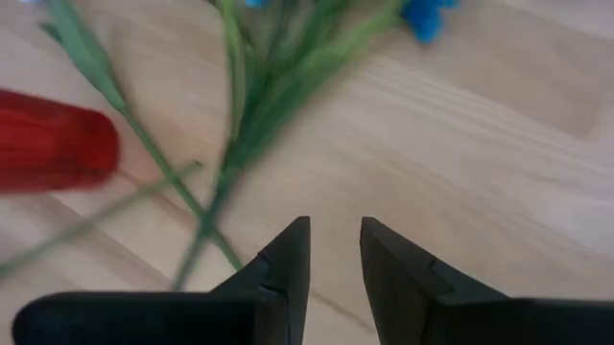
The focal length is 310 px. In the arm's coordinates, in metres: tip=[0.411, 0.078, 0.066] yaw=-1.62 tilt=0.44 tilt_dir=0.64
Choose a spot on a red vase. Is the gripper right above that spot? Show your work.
Red vase: at (59, 137)
Where the gripper would land: (361, 203)
Error right in the image ≈ -0.167 m
Error up in the image ≈ 0.038 m
Image right, in the arm's axes = (cos(yaw), sin(yaw)) = (cos(-1.62), sin(-1.62)) = (-0.049, -0.999)
Image up, in the arm's axes = (-sin(yaw), cos(yaw)) = (0.999, -0.049)
Move = error right × image right + error up × image up = -0.167 × (-0.049, -0.999) + 0.038 × (0.999, -0.049) = (0.046, 0.165) m
New position = tip + move = (0.411, 0.078) + (0.046, 0.165) = (0.457, 0.243) m
Length of the move = √(0.046² + 0.165²) = 0.171 m
Lined up (within 0.02 m)? 0.171 ≥ 0.02, so no
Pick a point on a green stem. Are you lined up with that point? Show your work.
Green stem: at (80, 229)
Where the gripper would land: (361, 203)
Error right in the image ≈ -0.200 m
Error up in the image ≈ -0.025 m
Image right, in the arm's axes = (cos(yaw), sin(yaw)) = (cos(-1.62), sin(-1.62)) = (-0.049, -0.999)
Image up, in the arm's axes = (-sin(yaw), cos(yaw)) = (0.999, -0.049)
Move = error right × image right + error up × image up = -0.200 × (-0.049, -0.999) + (-0.025) × (0.999, -0.049) = (-0.015, 0.201) m
New position = tip + move = (0.411, 0.078) + (-0.015, 0.201) = (0.396, 0.279) m
Length of the move = √((-0.015)² + 0.201²) = 0.202 m
Lined up (within 0.02 m)? 0.202 ≥ 0.02, so no
